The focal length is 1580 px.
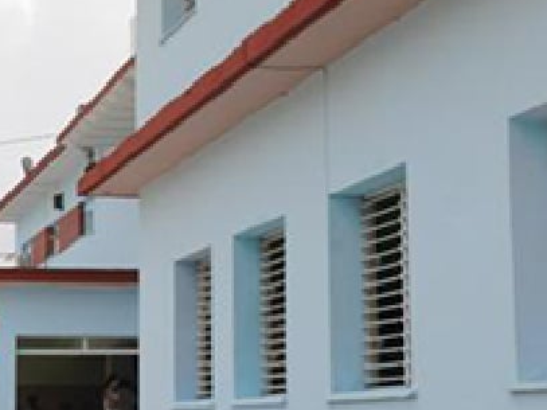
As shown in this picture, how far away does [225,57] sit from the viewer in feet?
45.1

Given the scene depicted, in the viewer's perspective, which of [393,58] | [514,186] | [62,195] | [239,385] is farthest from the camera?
[62,195]

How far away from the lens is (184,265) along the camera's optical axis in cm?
1587

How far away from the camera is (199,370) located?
15772 millimetres

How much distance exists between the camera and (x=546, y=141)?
28.1ft

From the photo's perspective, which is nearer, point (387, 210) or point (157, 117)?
point (387, 210)

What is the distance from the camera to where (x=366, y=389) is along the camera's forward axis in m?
11.1

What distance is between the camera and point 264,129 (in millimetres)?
12899

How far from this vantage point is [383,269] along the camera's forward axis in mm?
11090

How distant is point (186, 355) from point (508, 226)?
7.66m

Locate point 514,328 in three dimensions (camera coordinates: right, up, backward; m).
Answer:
(1.27, -0.65, -8.44)

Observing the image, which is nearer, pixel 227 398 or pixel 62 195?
pixel 227 398

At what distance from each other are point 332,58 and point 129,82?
13703 millimetres

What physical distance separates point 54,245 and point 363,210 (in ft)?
82.6

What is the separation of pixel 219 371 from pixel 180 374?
1.72 meters

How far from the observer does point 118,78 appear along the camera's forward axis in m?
24.4

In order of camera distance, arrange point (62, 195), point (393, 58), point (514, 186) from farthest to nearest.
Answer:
1. point (62, 195)
2. point (393, 58)
3. point (514, 186)

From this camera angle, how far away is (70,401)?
1468 inches

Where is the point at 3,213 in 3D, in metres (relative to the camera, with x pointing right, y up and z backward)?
(-7.22, -0.22, -41.91)

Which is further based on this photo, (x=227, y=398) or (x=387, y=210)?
(x=227, y=398)

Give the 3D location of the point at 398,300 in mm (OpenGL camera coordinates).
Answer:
(871, -667, -11105)

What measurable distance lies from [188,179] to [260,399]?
10.6 ft

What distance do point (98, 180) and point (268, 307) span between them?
422cm
